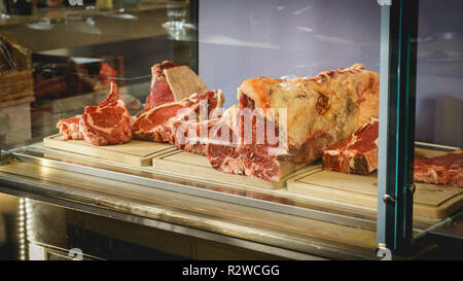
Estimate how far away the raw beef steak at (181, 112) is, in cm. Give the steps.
Opposite edges: (132, 134), (223, 103)
True size ≈ 26.3 cm
Apparent size = sqrt((223 - 132)^2 + (134 - 103)^2) = 96 px
Focal length ≈ 960 px
Depth = focal length * true size / apparent size = 960 * 26.3 / 96 = 263.0 cm
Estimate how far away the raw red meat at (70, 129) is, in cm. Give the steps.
Opposite edges: (57, 123), (84, 138)
True size ≈ 8.8 cm
Apparent size = sqrt((84 - 57)^2 + (138 - 123)^2) = 31 px
Depth = focal length * true size / apparent size = 960 * 8.8 / 31 = 272.5 cm
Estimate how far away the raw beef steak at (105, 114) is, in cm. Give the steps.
Opposite edges: (111, 82), (110, 145)
True size ≈ 17.4 cm
Apparent size = sqrt((111 - 110)^2 + (145 - 82)^2) = 63 px
Depth = focal length * true size / apparent size = 960 * 17.4 / 63 = 265.1 cm
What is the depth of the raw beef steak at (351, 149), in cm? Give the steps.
Opposite edges: (323, 151), (378, 151)
True size ≈ 13.0 cm
Apparent size = 378 - 323 = 55 px
Depth = focal length * true size / apparent size = 960 * 13.0 / 55 = 226.9 cm
